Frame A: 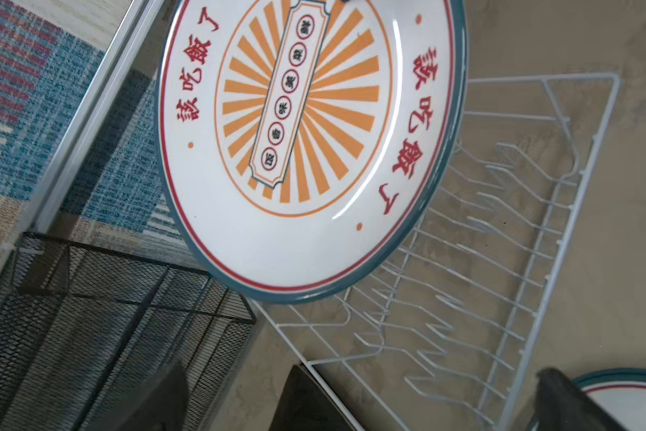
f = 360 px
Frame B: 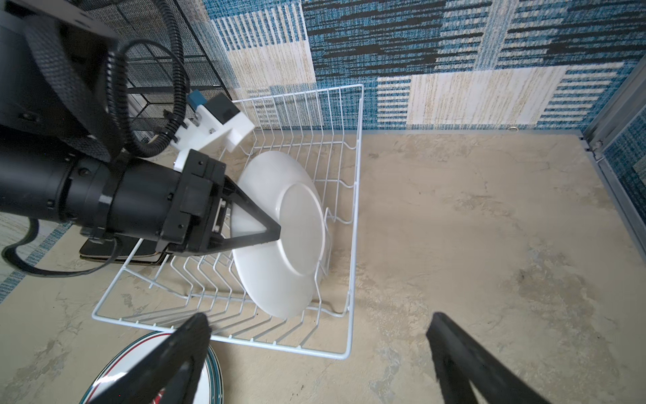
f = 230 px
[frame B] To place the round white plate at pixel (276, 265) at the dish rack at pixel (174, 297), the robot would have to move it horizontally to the left in the image.
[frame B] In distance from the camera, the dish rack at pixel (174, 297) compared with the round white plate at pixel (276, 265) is farther.
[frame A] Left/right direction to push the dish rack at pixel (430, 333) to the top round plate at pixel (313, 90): left.
